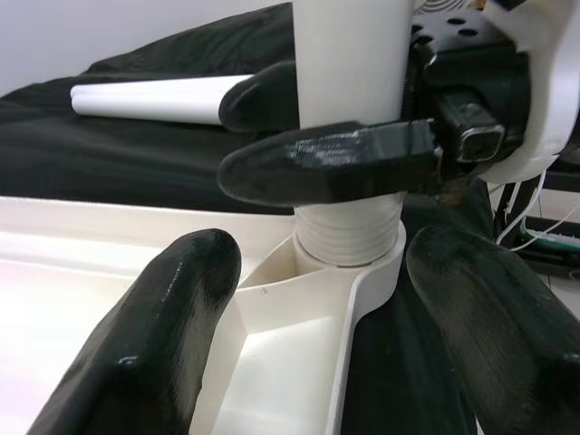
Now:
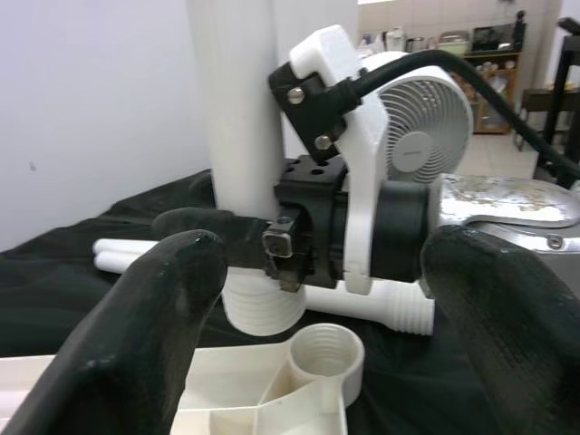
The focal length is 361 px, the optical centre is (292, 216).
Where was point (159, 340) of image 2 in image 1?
on the gripper
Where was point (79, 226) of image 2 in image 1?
[57, 81]
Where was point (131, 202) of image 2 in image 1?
[111, 61]
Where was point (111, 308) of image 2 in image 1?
on the gripper
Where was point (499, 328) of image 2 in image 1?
on the gripper
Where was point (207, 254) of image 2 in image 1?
on the gripper
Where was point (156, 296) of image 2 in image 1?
on the gripper
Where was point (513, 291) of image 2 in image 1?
on the gripper
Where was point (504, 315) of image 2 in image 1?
on the gripper
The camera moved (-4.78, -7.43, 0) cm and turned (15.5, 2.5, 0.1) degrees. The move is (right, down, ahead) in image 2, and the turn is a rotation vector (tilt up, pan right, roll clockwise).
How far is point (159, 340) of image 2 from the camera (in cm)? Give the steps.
In image 1: it moves with the camera, so can't triangulate
Estimated depth ≈ 6.2 cm
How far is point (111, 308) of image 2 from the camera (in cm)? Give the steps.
In image 1: it moves with the camera, so can't triangulate
Estimated depth ≈ 6.0 cm
